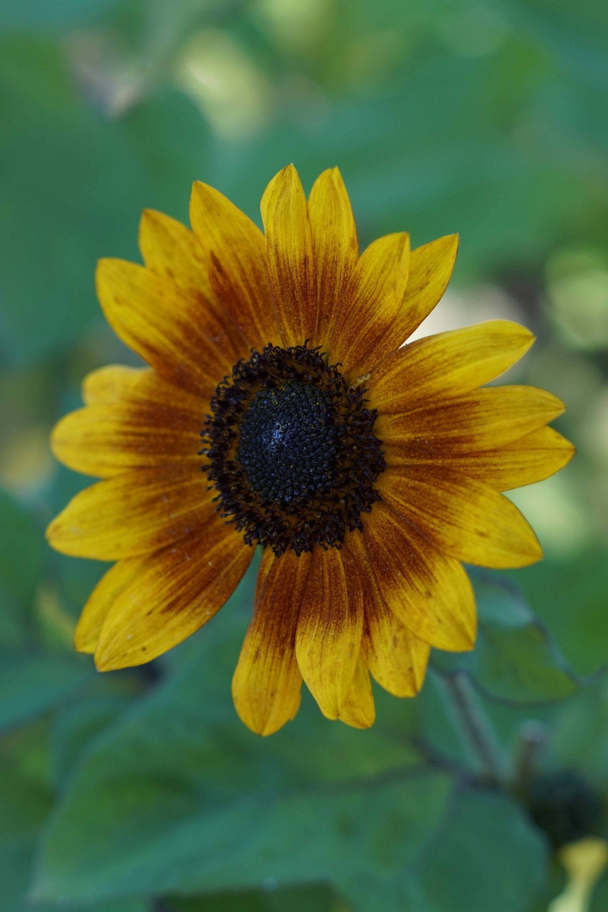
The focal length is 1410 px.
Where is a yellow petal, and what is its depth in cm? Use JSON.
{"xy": [271, 647], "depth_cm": 30.9}
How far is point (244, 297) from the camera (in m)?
0.324
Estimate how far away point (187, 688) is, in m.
0.399
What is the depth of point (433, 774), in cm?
40.3
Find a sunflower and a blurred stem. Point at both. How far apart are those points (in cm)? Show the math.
Sunflower: at (298, 452), depth ≈ 32.4 cm
Blurred stem: at (477, 726), depth ≈ 35.5 cm
Difference across the image ≈ 8.2 cm
Depth difference = 35.5 − 32.4 = 3.1 cm
Straight-line distance = √(difference across the image² + depth difference²) = √(8.2² + 3.1²) = 8.8 cm
